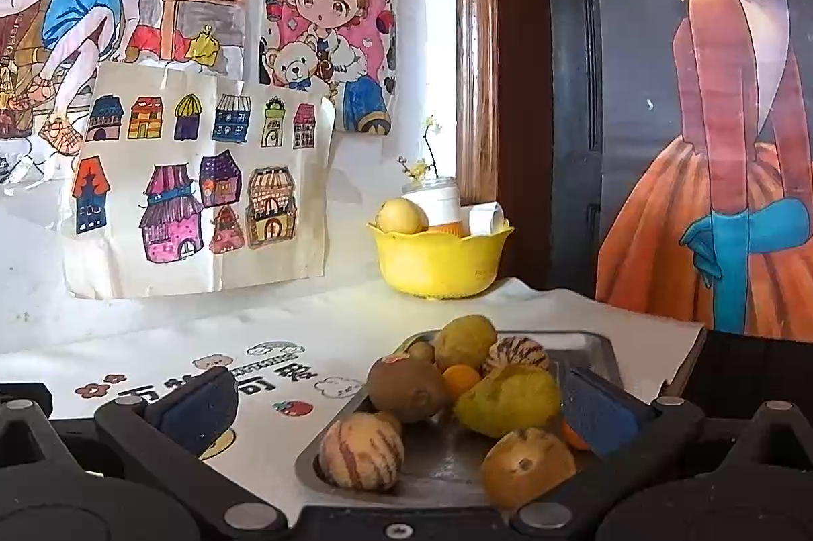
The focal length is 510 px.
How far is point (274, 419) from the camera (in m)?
0.356
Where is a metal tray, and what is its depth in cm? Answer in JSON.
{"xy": [444, 452], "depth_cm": 31.4}
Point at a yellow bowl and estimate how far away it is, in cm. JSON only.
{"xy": [436, 264], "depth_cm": 65.8}
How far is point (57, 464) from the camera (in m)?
0.057
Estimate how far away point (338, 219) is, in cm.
73.8
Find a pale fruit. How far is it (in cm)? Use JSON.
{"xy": [529, 462], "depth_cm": 23.6}
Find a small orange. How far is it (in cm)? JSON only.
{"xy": [459, 376], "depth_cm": 37.2}
